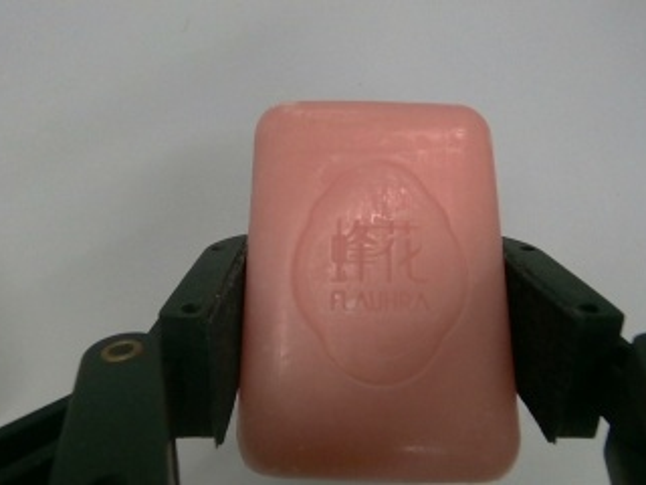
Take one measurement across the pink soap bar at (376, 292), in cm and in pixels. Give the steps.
Physical size ≈ 4.9 cm
Edges: (247, 292), (503, 292)
Size in the image = 503 − 247 = 256 px
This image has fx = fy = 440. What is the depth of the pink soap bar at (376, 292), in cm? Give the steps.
Depth = focal length × physical size ÷ size in the image = 440 × 4.9 ÷ 256 = 8.4 cm
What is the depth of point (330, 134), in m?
0.088
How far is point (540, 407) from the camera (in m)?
0.078
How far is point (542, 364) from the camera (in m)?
0.076
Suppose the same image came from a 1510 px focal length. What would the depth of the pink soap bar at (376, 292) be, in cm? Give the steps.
Depth = focal length × physical size ÷ size in the image = 1510 × 4.9 ÷ 256 = 28.9 cm
